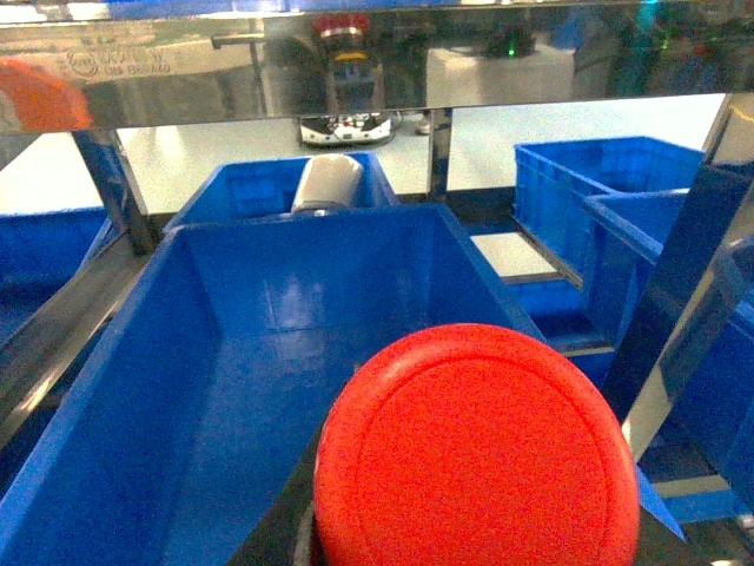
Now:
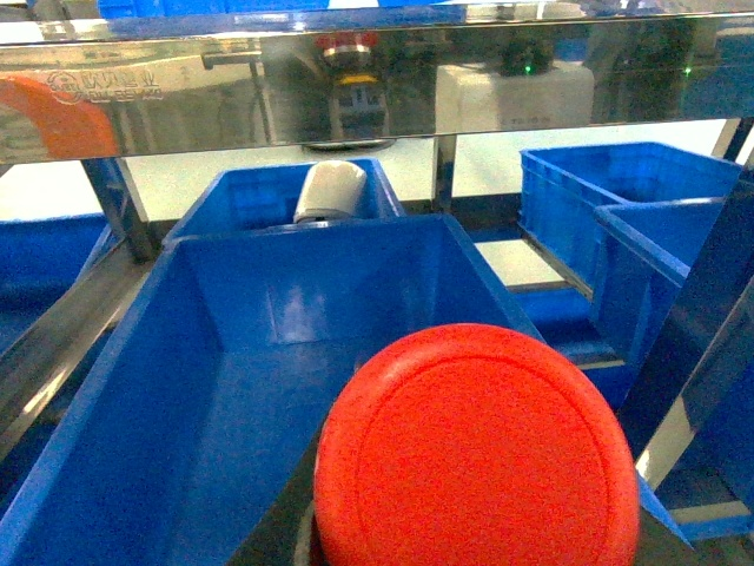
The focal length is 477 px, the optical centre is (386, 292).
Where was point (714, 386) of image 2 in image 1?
[688, 359]
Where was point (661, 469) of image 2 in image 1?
[641, 443]
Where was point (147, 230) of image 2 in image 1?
[147, 222]
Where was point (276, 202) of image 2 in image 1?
[274, 194]
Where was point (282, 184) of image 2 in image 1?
[280, 177]
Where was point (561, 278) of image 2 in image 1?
[554, 270]
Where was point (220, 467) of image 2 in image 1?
[220, 447]
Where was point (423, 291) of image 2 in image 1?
[417, 279]
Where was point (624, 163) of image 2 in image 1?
[616, 157]
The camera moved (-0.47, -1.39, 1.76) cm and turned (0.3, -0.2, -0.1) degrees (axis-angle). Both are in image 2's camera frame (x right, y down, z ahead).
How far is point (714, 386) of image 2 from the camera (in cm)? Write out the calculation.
Match in image 1: (688, 359)
Lens distortion: small
Corrected for the turn = (688, 359) rotated by (-0.3, 0.2, 0.1) degrees = (690, 362)
Disparity in x = 690 − 714 = -24 px
Pixels from centre = 690 − 386 = 304 px
Depth = (focal length × move right − pixels from centre × move ahead) / disparity = (477 × (-0.47) − 304 × 1.76) / (-24) = (-224.19 − 535.04) / (-24) = -759.23 / (-24) = 31.6 cm
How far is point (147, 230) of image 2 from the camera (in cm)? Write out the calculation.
Match in image 1: (147, 222)
Lens distortion: small
Corrected for the turn = (147, 222) rotated by (-0.3, 0.2, 0.1) degrees = (149, 224)
Disparity in y = 224 − 230 = -6 px, too small to triangulate
Depth by eye ≈ 99.9 cm
